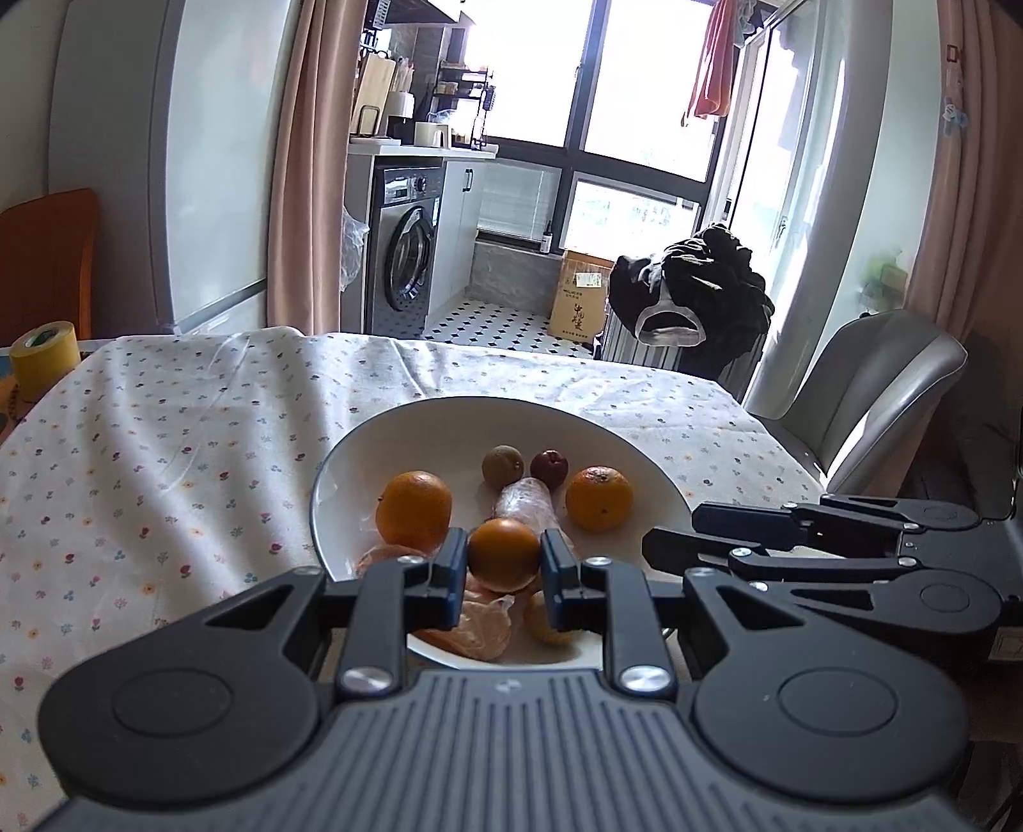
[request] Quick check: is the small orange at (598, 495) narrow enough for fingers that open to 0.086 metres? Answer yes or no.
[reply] yes
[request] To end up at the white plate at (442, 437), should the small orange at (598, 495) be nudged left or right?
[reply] left
